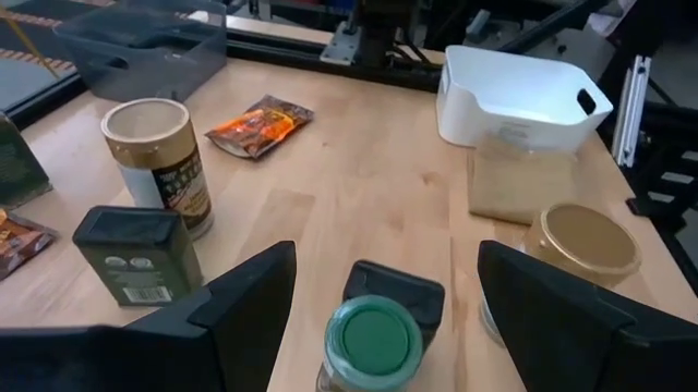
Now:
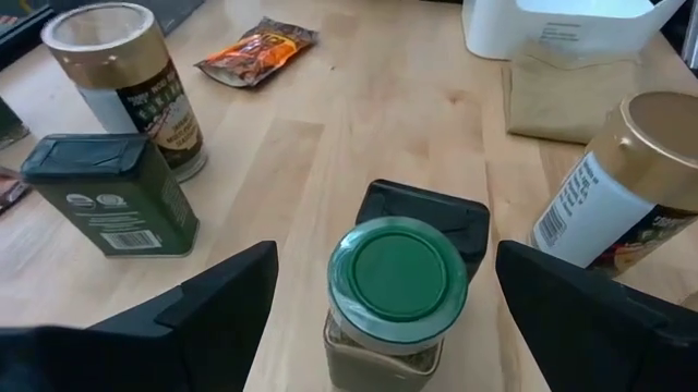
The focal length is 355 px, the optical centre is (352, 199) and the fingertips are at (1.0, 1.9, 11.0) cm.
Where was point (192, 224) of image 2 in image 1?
[198, 280]
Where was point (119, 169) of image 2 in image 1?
[154, 240]
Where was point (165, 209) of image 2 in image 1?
[183, 272]
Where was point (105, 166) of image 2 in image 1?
[142, 236]
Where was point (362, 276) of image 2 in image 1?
[349, 341]
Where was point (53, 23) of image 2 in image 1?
[109, 116]
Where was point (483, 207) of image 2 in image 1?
[440, 286]
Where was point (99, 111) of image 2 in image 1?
[132, 184]
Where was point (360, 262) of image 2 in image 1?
[348, 331]
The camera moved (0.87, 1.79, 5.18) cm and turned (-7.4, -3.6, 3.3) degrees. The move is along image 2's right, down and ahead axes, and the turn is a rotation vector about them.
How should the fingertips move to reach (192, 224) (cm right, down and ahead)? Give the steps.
In image 1: (198, 280)
Lens distortion: small
Without the rotation = (198, 280) rotated by (7.4, 3.6, -3.3) degrees = (230, 239)
Shift in x = 230 − 192 = 38 px
Pixels from centre = 230 − 352 = -122 px
Depth = (focal length × move right − pixels from centre × move ahead) / shift = (355 × 0.87 − (-122) × 5.18) / 38 = (308.85 − (-631.96)) / 38 = 940.81 / 38 = 24.8 cm
Right of the camera = (x − centre x) × depth / focal length = (192 − 352) × 24.8 / 355 = -11.2 cm
Down from the camera = (y − centre y) × depth / focal length = (224 − 199) × 24.8 / 355 = 1.7 cm
Offset = (right, down, depth) − fingertips = (-11.2, 1.7, 24.8) − (1.0, 1.9, 11.0) = (-12.2, -0.2, 13.8) cm
Between the fingers? no
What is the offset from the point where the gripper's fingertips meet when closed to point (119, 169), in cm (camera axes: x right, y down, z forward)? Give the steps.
In image 1: (154, 240)
Lens distortion: small
Without the rotation = (154, 240) rotated by (7.4, 3.6, -3.3) degrees = (185, 204)
Shift in x = 185 − 119 = 66 px
Pixels from centre = 185 − 352 = -167 px
Depth = (focal length × move right − pixels from centre × move ahead) / shift = (355 × 0.87 − (-167) × 5.18) / 66 = (308.85 − (-865.06)) / 66 = 1173.91 / 66 = 17.8 cm
Right of the camera = (x − centre x) × depth / focal length = (119 − 352) × 17.8 / 355 = -11.7 cm
Down from the camera = (y − centre y) × depth / focal length = (169 − 199) × 17.8 / 355 = -1.5 cm
Offset = (right, down, depth) − fingertips = (-11.7, -1.5, 17.8) − (1.0, 1.9, 11.0) = (-12.7, -3.4, 6.8) cm
Between the fingers? no
